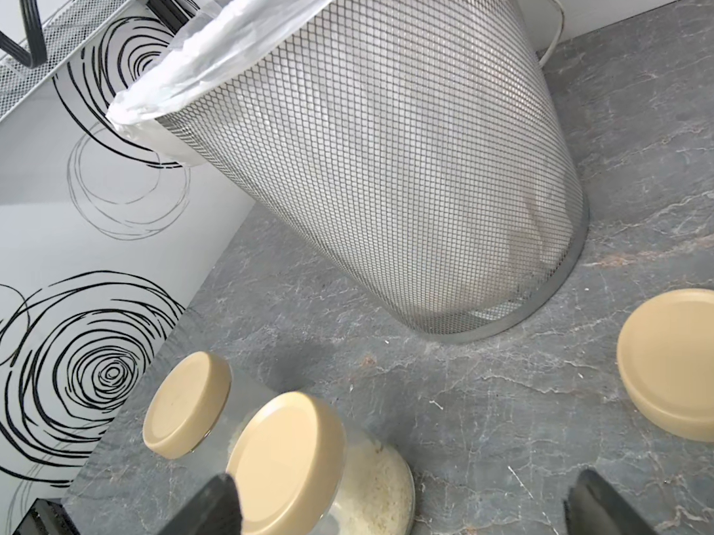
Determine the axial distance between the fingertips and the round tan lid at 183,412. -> Around 19.9cm.
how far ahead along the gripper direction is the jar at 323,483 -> Around 10.6cm.
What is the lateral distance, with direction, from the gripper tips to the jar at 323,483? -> Left by 4.8cm.
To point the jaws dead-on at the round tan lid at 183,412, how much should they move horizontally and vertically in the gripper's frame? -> Left by 18.2cm, down by 18.7cm.
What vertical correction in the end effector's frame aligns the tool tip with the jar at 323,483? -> Down by 14.0cm.
